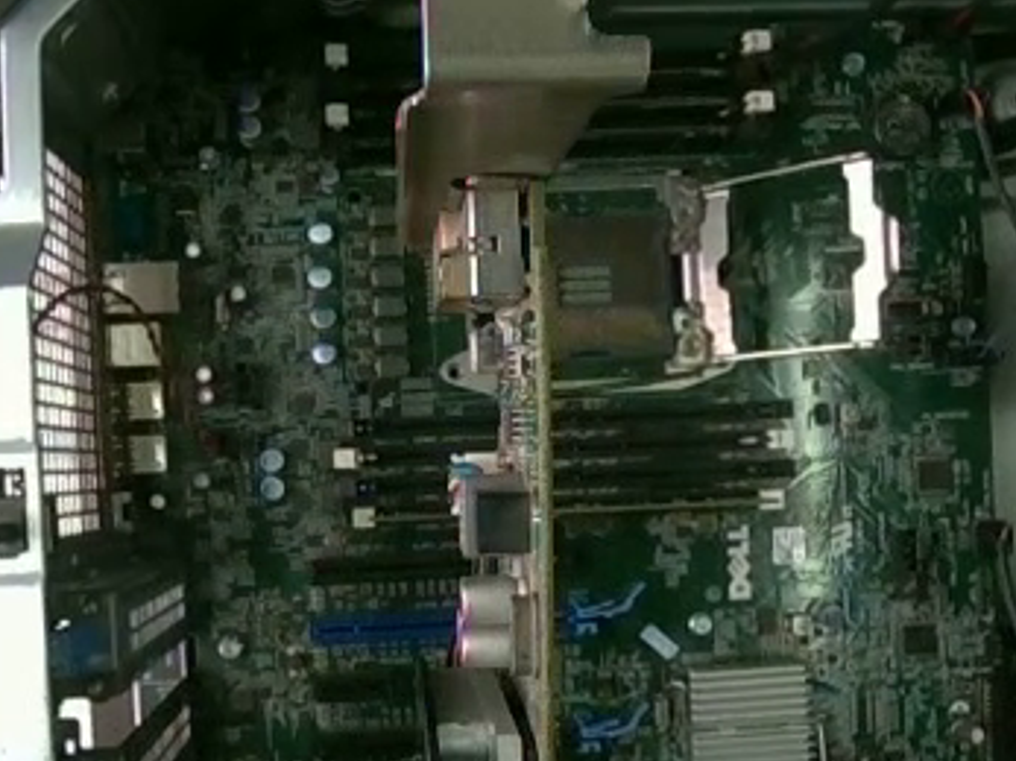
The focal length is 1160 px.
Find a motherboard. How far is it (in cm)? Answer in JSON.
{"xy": [759, 443], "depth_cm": 40.4}
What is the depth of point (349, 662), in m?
0.402
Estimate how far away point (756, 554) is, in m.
0.406
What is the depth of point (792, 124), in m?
0.405
